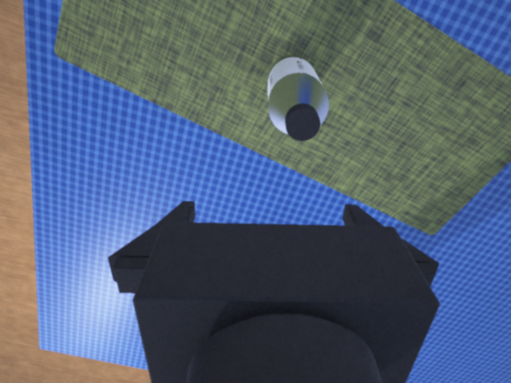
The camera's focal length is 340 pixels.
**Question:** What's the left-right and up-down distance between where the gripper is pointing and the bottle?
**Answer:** right: 31mm, up: 10mm

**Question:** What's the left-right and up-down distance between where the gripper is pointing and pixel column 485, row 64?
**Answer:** right: 274mm, up: 17mm

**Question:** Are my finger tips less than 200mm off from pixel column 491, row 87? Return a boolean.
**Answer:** false

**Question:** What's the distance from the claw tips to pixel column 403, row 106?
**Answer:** ~353mm

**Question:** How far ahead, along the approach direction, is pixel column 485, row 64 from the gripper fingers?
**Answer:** ~293mm

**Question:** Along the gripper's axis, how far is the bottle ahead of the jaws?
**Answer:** ~166mm

